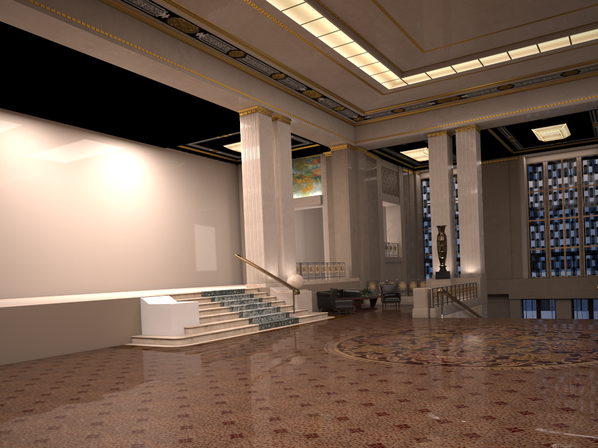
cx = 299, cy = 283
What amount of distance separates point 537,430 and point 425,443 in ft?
3.10

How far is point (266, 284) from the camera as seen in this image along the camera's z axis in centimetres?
1533

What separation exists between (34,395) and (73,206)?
11594mm

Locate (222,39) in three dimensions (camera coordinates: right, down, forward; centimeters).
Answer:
(-191, -605, 1279)

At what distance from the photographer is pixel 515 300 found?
23.7 meters

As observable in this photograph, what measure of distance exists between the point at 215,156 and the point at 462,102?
32.8 feet

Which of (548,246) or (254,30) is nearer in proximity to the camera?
(254,30)

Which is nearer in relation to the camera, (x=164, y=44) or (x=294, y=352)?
(x=294, y=352)

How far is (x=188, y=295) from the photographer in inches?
512

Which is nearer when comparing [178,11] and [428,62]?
[178,11]

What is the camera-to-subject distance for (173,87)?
44.1 feet

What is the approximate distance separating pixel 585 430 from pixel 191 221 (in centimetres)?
1832

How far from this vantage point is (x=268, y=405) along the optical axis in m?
5.19

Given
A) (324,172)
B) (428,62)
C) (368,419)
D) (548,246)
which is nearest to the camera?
(368,419)

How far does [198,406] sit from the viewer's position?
5257mm

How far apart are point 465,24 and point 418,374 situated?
1040 centimetres

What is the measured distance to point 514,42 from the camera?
14146mm

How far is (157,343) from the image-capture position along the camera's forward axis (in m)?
10.5

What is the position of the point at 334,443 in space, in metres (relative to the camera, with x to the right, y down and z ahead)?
(0.28, 1.23, 3.96)

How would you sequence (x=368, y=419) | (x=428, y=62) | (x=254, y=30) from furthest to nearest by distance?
(x=428, y=62) → (x=254, y=30) → (x=368, y=419)

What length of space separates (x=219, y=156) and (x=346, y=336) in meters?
13.7

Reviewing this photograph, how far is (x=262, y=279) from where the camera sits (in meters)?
15.4

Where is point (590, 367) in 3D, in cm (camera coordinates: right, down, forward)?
(362, 106, 640)
